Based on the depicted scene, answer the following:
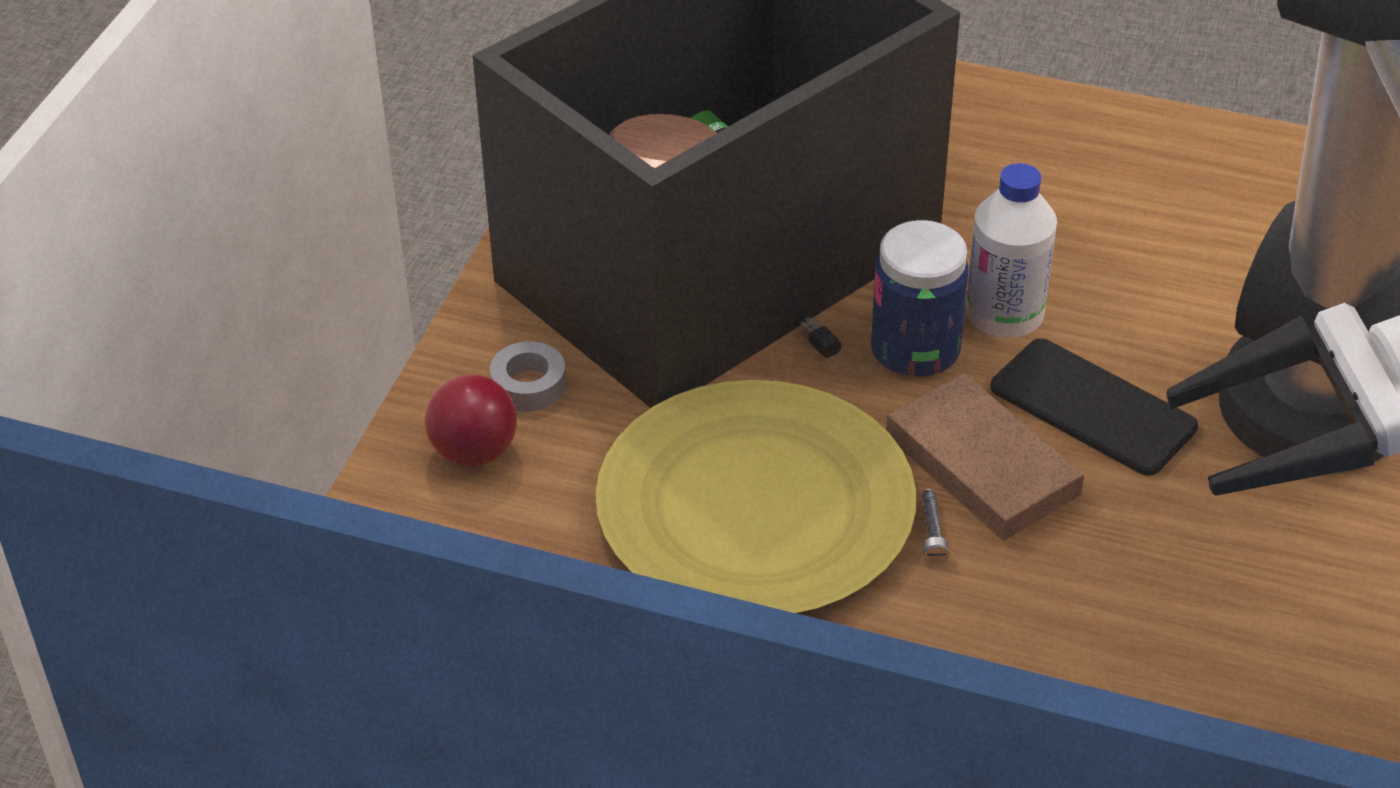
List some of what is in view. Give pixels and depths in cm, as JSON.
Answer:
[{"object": "plate", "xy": [757, 494], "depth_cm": 162.2}, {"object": "box", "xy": [984, 456], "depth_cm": 162.1}]

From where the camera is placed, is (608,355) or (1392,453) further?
(608,355)

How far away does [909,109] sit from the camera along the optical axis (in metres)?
1.694

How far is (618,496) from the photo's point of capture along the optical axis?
1.610 m

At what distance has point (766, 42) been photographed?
184.3 centimetres

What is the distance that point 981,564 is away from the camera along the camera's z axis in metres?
1.579

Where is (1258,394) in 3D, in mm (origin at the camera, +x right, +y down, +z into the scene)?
(407, 0, 1646)

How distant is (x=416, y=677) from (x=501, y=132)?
0.584 metres

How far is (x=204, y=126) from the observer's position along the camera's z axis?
191.0cm

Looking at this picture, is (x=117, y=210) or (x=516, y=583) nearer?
(x=516, y=583)

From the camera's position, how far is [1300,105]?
10.386ft

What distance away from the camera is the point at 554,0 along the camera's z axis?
3358 millimetres

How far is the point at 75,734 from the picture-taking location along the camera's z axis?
1344mm

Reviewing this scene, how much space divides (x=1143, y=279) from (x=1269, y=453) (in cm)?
21.0

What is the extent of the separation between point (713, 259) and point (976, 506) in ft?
0.845

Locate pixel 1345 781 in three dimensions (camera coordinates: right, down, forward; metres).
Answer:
(0.289, 0.173, 1.011)

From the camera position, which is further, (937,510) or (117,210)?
(117,210)

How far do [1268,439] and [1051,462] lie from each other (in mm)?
160
